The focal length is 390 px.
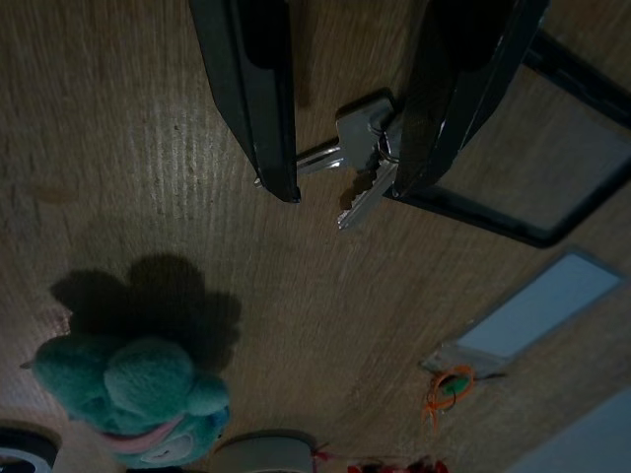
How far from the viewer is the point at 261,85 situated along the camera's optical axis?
0.219ft

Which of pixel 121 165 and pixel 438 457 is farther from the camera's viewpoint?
pixel 438 457

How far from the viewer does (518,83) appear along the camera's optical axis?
0.430 ft

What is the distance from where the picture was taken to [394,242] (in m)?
0.177

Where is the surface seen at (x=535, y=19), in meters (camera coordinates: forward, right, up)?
(0.059, 0.033, 0.034)

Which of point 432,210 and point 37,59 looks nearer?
point 37,59

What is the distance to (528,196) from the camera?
0.168 m

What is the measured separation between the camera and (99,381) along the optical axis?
15.6 cm

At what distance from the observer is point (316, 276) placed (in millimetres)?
185

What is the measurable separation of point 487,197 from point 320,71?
3.55 inches

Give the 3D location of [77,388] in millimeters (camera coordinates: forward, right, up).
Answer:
(154, -94, -58)

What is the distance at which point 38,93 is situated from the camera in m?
0.114

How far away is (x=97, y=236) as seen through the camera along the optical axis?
152 mm

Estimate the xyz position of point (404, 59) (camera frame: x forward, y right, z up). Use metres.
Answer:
(0.122, 0.028, 0.057)

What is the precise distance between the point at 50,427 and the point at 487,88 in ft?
1.011

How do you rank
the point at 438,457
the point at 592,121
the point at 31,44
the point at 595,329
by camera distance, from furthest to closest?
the point at 438,457
the point at 595,329
the point at 592,121
the point at 31,44

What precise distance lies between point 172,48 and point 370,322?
162mm

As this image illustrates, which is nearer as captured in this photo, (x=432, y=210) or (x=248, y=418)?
(x=432, y=210)

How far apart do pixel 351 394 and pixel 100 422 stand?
0.538 ft

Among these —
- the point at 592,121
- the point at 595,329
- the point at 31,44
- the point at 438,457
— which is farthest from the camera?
the point at 438,457

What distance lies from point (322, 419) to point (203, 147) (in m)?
0.237

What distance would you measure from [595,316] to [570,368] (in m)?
0.071

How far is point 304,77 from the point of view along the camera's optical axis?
4.78 inches
